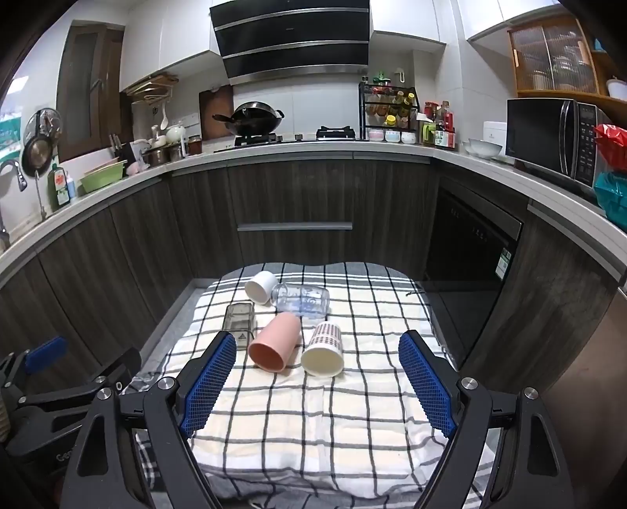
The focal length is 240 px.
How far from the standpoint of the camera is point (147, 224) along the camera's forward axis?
3.073ft

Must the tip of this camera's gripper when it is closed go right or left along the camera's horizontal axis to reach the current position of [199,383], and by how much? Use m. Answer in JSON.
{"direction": "left", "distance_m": 0.046}

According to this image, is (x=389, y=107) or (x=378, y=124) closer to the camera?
(x=389, y=107)

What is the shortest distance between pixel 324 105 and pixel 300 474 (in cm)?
169.5

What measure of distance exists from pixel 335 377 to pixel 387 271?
1.239ft

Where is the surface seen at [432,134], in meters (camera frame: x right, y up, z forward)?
(0.571, 0.674, 0.965)

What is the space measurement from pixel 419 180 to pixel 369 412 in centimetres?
98.5

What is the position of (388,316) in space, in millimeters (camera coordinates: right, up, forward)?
(160, -104, 521)

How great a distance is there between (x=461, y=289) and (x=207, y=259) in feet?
4.26

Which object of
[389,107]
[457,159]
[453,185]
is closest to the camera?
[457,159]

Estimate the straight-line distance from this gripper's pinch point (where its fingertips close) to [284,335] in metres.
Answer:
0.30

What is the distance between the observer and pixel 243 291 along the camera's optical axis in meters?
0.62

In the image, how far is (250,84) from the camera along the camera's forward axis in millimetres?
1210

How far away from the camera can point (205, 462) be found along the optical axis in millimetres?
244

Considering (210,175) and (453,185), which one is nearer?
(453,185)

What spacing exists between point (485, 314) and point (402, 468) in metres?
0.55

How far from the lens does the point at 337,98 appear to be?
4.092ft

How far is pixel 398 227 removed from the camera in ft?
3.65

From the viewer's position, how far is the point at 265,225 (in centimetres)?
116.9

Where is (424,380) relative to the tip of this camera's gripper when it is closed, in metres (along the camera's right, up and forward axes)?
(0.043, -0.009, -0.044)

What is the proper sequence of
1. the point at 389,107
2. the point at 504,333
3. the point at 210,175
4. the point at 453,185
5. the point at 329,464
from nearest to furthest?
the point at 329,464
the point at 504,333
the point at 453,185
the point at 210,175
the point at 389,107

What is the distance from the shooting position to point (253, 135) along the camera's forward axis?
1.16 m

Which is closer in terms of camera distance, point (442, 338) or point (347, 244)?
point (442, 338)

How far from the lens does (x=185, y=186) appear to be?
42.12 inches

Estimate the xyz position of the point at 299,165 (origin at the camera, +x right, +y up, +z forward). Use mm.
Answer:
(-77, 462, 1000)

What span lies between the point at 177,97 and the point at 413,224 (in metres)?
1.82

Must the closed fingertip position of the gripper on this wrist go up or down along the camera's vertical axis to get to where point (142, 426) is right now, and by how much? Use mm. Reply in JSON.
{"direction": "down", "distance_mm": 23}
